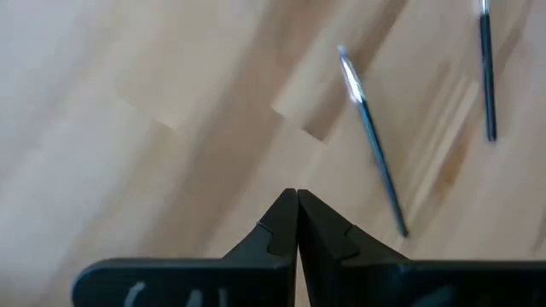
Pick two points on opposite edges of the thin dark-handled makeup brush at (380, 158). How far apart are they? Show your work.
Actual span ~ 14.5 cm
Opposite edges: (339, 46), (408, 234)
Apparent span = sqrt((408 - 339)**2 + (234 - 46)**2) = 200 px
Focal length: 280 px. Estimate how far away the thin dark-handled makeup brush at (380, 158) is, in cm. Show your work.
Distance from the camera = focal length * actual span / apparent span = 280 * 14.5 / 200 = 20.3 cm
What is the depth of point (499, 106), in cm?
22.1
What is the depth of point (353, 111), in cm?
19.7
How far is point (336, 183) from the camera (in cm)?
19.1
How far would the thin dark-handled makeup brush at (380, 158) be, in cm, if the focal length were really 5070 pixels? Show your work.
Distance from the camera = focal length * actual span / apparent span = 5070 * 14.5 / 200 = 367.6 cm
